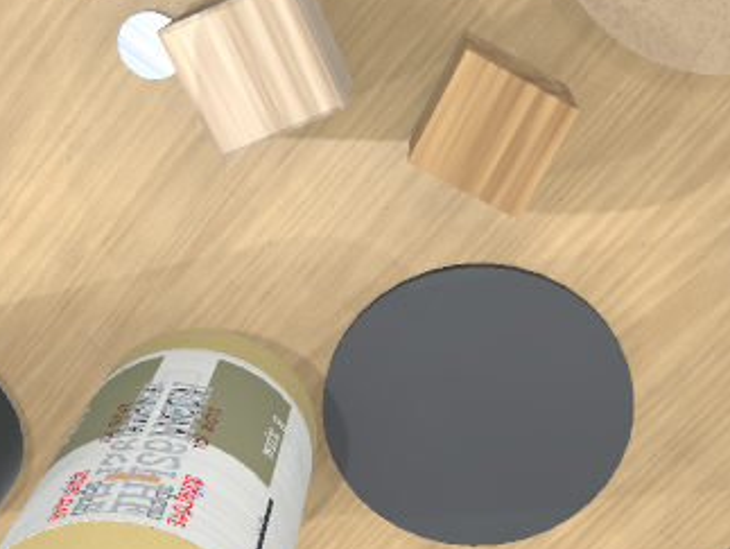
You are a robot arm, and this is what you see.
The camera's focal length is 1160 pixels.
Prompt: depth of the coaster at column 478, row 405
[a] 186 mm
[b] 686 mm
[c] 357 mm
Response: [c]

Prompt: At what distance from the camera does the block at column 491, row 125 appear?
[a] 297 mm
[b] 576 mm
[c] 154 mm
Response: [a]

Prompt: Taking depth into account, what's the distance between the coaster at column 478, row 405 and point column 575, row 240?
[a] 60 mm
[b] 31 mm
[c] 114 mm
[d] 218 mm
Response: [a]

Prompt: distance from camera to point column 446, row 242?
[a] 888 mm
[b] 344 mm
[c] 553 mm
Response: [b]

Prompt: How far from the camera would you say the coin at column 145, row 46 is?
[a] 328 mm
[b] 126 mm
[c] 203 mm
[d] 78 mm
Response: [a]

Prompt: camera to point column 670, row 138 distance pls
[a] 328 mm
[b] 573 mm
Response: [a]

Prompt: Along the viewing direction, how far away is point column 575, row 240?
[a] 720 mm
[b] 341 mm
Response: [b]

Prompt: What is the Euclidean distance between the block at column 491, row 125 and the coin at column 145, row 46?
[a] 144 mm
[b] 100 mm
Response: [b]

